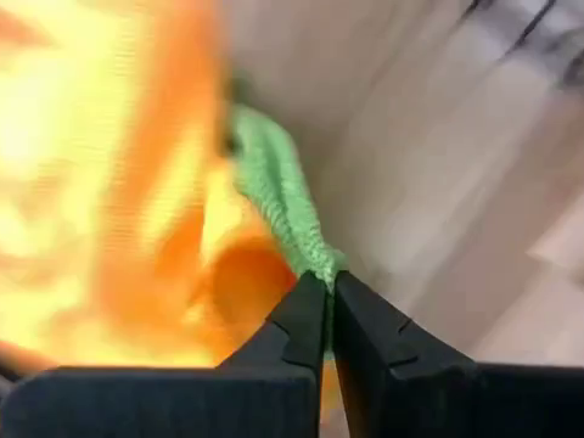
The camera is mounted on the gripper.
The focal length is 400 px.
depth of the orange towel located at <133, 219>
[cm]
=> 14.3 centimeters
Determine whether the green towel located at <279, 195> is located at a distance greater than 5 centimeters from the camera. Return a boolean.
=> True
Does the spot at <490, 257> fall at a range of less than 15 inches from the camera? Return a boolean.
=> True
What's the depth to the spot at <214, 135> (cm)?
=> 14.2 centimeters
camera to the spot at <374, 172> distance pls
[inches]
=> 7.8 inches
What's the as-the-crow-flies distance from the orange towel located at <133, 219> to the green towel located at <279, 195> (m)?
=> 0.057 meters
